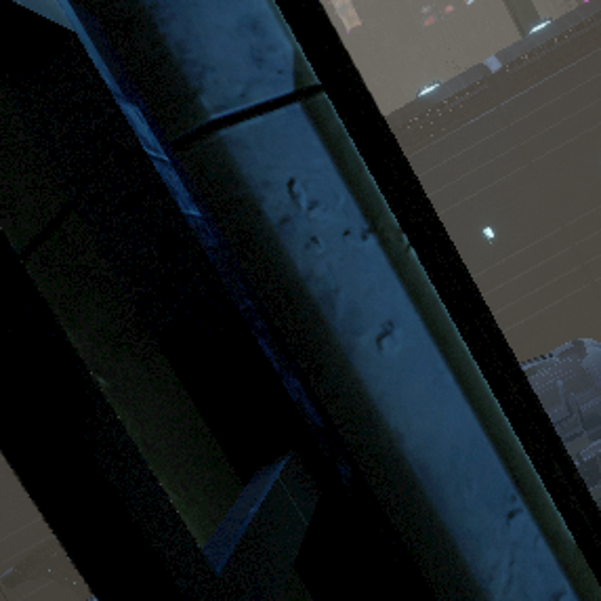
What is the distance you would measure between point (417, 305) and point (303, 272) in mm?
264

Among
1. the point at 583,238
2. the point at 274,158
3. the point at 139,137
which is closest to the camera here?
the point at 139,137

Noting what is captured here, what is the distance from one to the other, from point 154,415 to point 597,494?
12.6 meters

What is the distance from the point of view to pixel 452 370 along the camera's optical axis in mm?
1432

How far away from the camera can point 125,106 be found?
1.21m

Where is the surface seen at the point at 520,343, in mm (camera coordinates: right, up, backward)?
(10068, -1977, -29175)

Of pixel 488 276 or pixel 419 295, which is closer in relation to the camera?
pixel 419 295

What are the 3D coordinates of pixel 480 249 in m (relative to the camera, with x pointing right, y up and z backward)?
(8.17, 2.29, -29.20)

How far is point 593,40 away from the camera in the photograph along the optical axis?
2803 cm

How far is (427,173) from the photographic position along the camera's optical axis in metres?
29.2

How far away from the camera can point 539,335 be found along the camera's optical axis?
29.0 m

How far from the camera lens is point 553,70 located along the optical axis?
2885 centimetres

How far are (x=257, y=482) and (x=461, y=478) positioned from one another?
1.69 ft

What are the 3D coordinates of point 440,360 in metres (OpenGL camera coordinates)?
(0.31, -0.13, -1.43)

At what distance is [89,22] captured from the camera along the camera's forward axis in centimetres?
129

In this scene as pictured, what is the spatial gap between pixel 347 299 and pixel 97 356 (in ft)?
1.87

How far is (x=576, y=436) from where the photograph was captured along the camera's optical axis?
12337mm

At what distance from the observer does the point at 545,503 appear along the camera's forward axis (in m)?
1.44

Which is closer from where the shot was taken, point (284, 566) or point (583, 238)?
point (284, 566)

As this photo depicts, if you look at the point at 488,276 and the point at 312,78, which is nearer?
the point at 312,78

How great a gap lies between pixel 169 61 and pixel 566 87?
30355 mm

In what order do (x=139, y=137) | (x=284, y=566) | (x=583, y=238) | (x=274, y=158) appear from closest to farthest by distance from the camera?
(x=284, y=566)
(x=139, y=137)
(x=274, y=158)
(x=583, y=238)

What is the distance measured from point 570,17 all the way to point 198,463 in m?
32.3
